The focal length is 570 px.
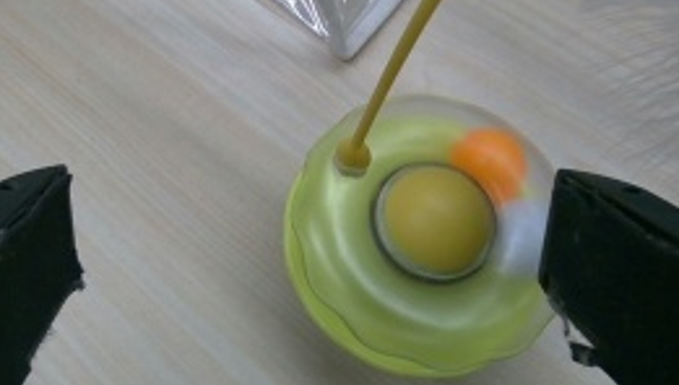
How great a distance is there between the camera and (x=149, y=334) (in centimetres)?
21.3

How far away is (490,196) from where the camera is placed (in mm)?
176

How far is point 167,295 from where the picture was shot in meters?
0.22

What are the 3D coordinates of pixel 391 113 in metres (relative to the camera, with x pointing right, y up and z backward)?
(0.016, 0.026, -0.184)

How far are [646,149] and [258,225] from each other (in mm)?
156

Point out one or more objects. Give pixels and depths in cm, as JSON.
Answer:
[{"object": "yellow-green toy", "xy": [420, 238], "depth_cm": 16.6}]

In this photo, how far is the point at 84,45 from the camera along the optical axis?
24.6 cm

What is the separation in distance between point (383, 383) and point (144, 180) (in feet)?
0.40

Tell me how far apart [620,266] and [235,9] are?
0.697 feet

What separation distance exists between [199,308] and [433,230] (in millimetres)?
101

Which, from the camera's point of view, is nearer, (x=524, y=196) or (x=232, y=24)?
(x=524, y=196)

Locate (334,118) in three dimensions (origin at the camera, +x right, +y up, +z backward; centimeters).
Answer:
(-0.3, 3.1, -24.0)

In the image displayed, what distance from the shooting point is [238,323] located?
0.22 m

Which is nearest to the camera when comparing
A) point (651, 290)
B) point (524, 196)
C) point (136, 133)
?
point (651, 290)

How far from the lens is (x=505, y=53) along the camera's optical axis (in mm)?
251

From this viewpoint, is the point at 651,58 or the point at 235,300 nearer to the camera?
the point at 235,300

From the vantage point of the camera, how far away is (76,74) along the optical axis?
24.2 cm

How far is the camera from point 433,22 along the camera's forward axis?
0.25m
